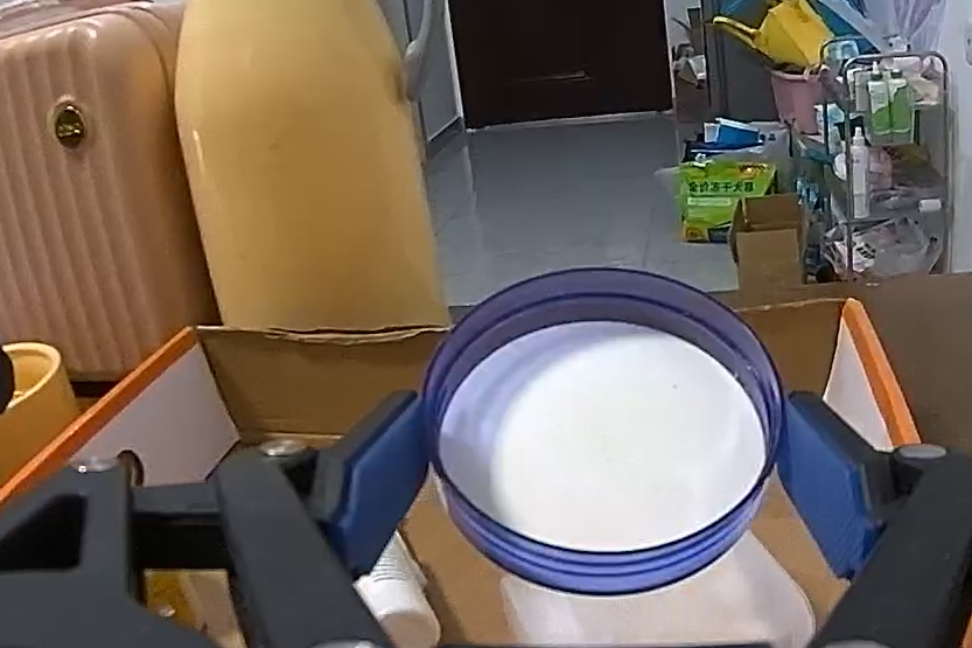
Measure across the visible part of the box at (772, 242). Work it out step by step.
Actual size ≈ 17.6 cm
Endpoints: (730, 245), (801, 241)
Size in the image = √((801 - 730)² + (245 - 241)²) = 71 px
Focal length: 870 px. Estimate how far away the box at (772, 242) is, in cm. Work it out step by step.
Distance = focal length × actual size / size in the image = 870 × 17.6 / 71 = 215.7 cm
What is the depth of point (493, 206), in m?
3.619
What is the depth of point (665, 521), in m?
0.134
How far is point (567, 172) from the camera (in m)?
3.968
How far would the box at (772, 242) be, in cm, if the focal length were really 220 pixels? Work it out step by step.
Distance = focal length × actual size / size in the image = 220 × 17.6 / 71 = 54.5 cm
